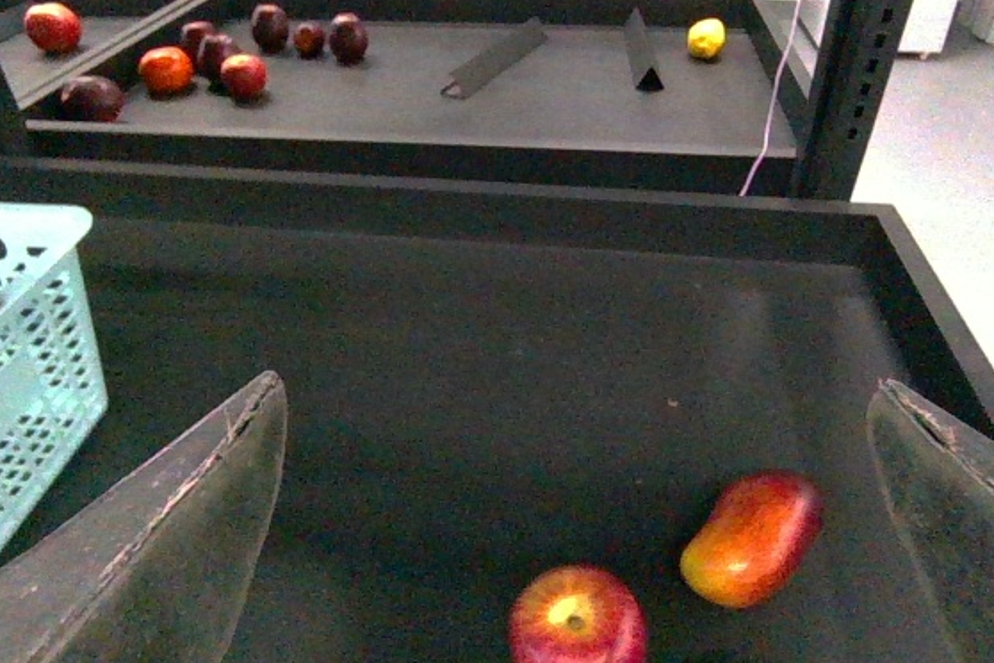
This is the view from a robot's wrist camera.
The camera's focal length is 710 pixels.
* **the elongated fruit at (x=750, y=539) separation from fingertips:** 419 millimetres
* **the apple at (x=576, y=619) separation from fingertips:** 362 millimetres
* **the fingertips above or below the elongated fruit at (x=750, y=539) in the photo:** above
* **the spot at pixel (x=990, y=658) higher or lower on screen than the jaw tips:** lower
